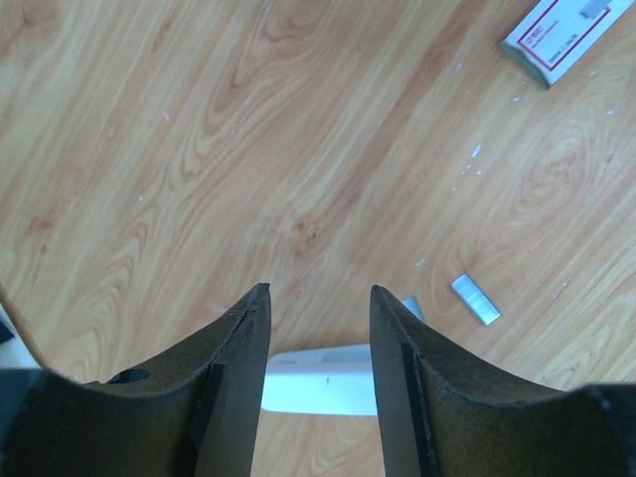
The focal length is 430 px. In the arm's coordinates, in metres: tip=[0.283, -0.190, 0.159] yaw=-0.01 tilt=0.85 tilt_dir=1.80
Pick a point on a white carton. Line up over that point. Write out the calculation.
White carton: at (558, 30)
Going straight down, the gripper lands at: (374, 253)
Error right in the picture ≈ 0.104 m
Error up in the picture ≈ 0.134 m
Picture right, in the arm's axes = (cos(yaw), sin(yaw)) = (cos(-0.01), sin(-0.01)) = (1.000, -0.010)
Picture up, in the arm's axes = (-sin(yaw), cos(yaw)) = (0.010, 1.000)
Move = error right · picture right + error up · picture up = 0.104 · (1.000, -0.010) + 0.134 · (0.010, 1.000) = (0.105, 0.133) m
New position = tip + move = (0.283, -0.190) + (0.105, 0.133) = (0.388, -0.057) m
Length of the move = √(0.105² + 0.133²) = 0.169 m
Lined up before moving (within 0.02 m)? 0.169 ≥ 0.02, so no
